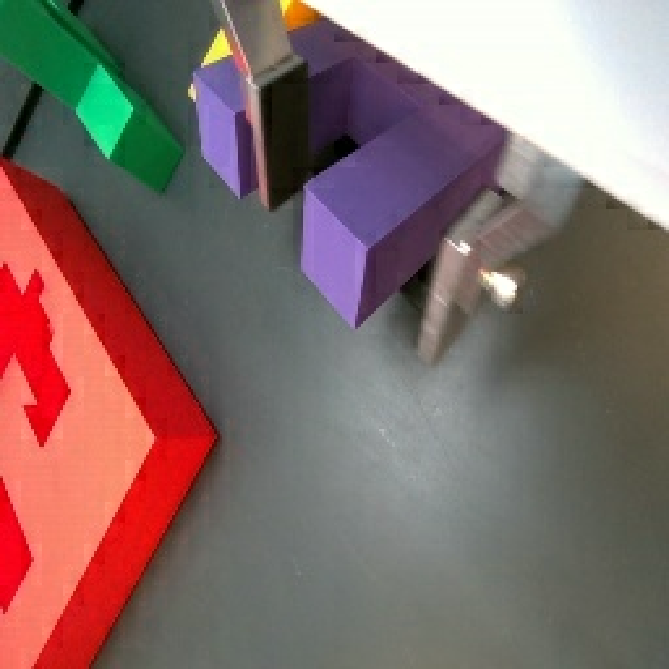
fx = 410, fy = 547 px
[request] How far is the surface at (359, 437) to the surface at (273, 212)? A rough figure will do. Don't use digits.
[reply] One hundred seventeen millimetres
[request] Which has the larger depth value, the surface at (210, 84) or the surface at (307, 291)?
[reply] The surface at (307, 291)
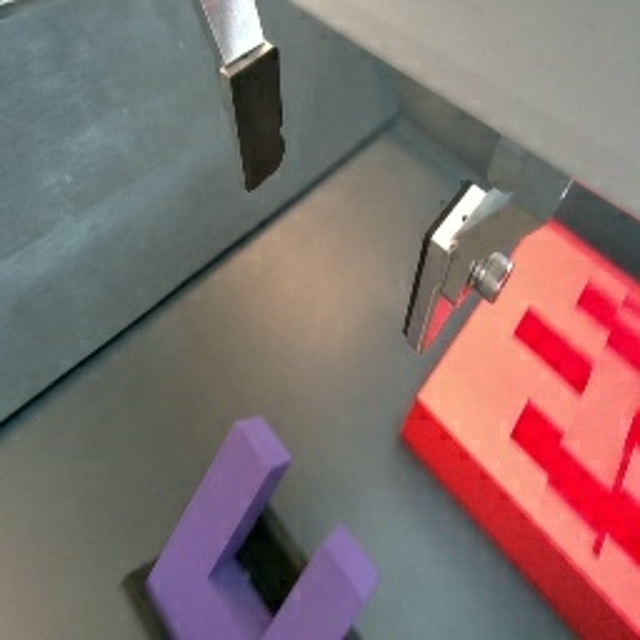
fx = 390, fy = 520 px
[request] How far is the surface at (311, 28) to the surface at (178, 183)? A rough figure will do. Don't use digits.
[reply] Two hundred twenty-six millimetres
[request] Which has the larger depth value, the surface at (311, 28) or the surface at (268, 441)?
[reply] The surface at (311, 28)
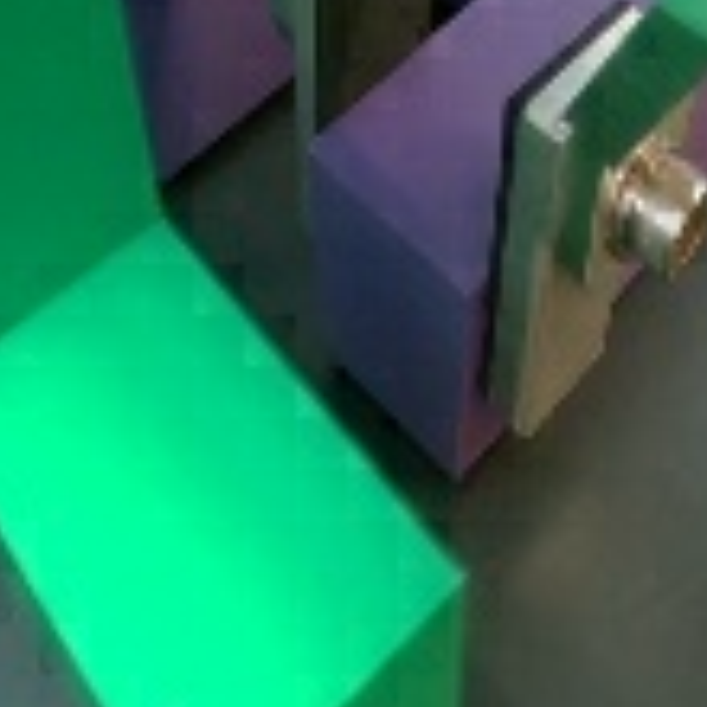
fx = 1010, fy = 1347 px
[request] How far is the surface at (86, 562) to the surface at (639, 318)? A rough figure will do. Don't use digits.
[reply] One hundred four millimetres
[request] Which has the larger depth value, the surface at (86, 562) or the surface at (343, 125)?
[reply] The surface at (343, 125)
